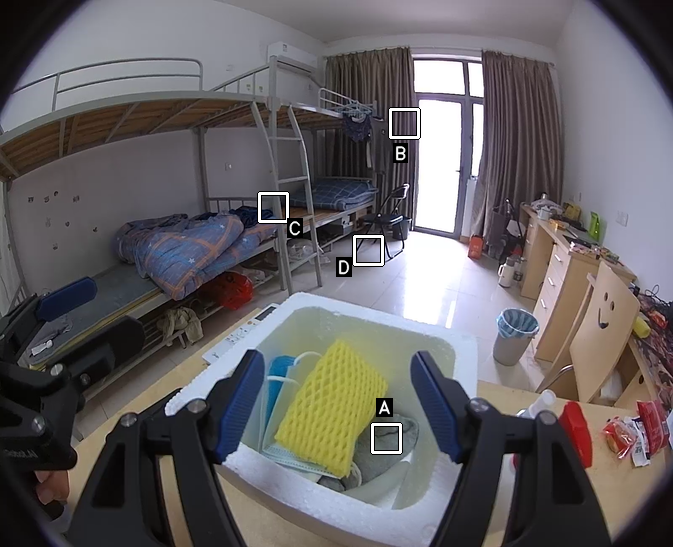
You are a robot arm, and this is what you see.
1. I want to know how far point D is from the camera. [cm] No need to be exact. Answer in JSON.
{"estimate_cm": 288}
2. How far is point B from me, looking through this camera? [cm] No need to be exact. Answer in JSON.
{"estimate_cm": 285}
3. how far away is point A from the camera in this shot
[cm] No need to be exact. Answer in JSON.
{"estimate_cm": 23}
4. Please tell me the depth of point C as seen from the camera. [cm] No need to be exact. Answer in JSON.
{"estimate_cm": 161}
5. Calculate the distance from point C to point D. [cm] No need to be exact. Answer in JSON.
{"estimate_cm": 149}
